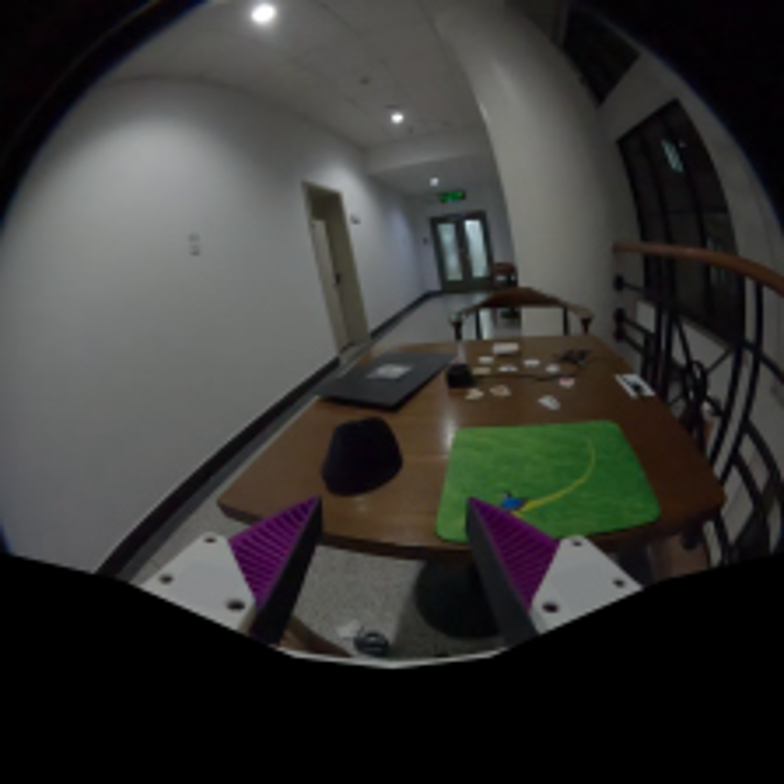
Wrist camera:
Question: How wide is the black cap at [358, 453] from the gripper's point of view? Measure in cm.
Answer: 9

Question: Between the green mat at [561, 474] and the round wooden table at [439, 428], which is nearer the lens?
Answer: green mat

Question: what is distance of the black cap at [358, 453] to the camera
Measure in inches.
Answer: 14

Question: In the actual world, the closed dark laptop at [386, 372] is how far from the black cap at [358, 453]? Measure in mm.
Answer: 363

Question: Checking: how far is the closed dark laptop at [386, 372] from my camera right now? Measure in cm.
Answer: 71

